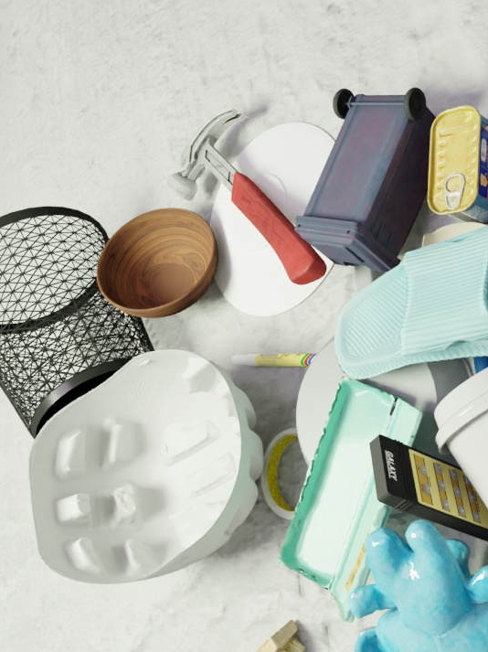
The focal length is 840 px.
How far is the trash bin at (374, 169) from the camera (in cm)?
80.7
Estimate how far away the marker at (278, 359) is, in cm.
92.6
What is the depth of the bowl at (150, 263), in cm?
100.9
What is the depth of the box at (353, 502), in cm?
74.2
